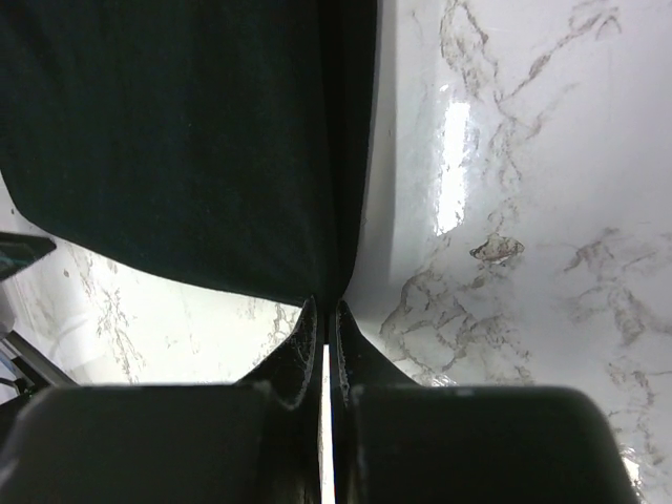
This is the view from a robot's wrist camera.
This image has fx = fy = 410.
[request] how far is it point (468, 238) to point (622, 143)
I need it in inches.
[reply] 1.6 inches
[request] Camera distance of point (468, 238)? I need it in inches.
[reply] 4.5 inches
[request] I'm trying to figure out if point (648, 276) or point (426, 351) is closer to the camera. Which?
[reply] point (648, 276)
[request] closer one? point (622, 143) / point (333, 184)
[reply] point (622, 143)
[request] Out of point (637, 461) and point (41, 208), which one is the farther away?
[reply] point (41, 208)
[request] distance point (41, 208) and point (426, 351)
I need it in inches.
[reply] 10.8 inches
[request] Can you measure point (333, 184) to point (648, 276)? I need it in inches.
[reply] 3.5 inches
